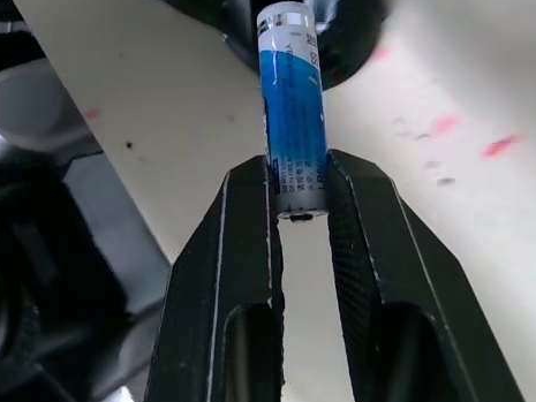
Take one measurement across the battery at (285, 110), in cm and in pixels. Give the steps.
Real size: about 1.3 cm
Edges: (265, 112), (323, 107)
Apparent size = sqrt((323 - 265)^2 + (112 - 107)^2) = 58 px
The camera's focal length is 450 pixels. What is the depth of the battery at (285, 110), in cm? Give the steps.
Depth = focal length * real size / apparent size = 450 * 1.3 / 58 = 10.1 cm
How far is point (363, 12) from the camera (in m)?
0.16
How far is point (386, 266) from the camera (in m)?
0.06
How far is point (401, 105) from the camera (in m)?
0.17
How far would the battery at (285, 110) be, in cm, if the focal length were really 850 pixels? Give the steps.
Depth = focal length * real size / apparent size = 850 * 1.3 / 58 = 19.1 cm
